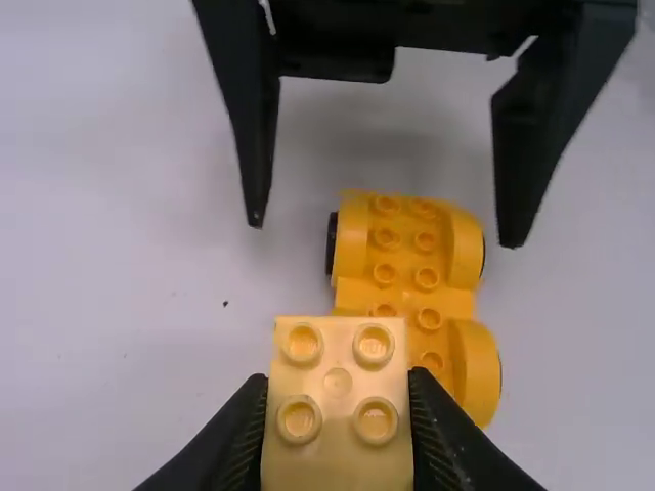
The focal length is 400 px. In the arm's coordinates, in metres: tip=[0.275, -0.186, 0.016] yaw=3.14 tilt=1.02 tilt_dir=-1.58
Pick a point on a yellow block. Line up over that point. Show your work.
Yellow block: pixel (338, 434)
Where the gripper would land: (338, 394)
Gap right in the picture ≈ -0.001 m
Gap up in the picture ≈ -0.010 m
Picture right, in the arm's axes = (cos(yaw), sin(yaw)) = (cos(3.14), sin(3.14)) = (-1.000, 0.002)
Picture up, in the arm's axes = (-sin(yaw), cos(yaw)) = (-0.002, -1.000)
Move = gap right · picture right + gap up · picture up = -0.001 · (-1.000, 0.002) + (-0.010) · (-0.002, -1.000) = (0.001, 0.010) m
Target = tip + move = (0.275, -0.186) + (0.001, 0.010) = (0.276, -0.176) m
Distance to move = √(0.001² + 0.010²) = 0.010 m
Lined up before the move (within 0.02 m)? 0.010 < 0.02, so yes
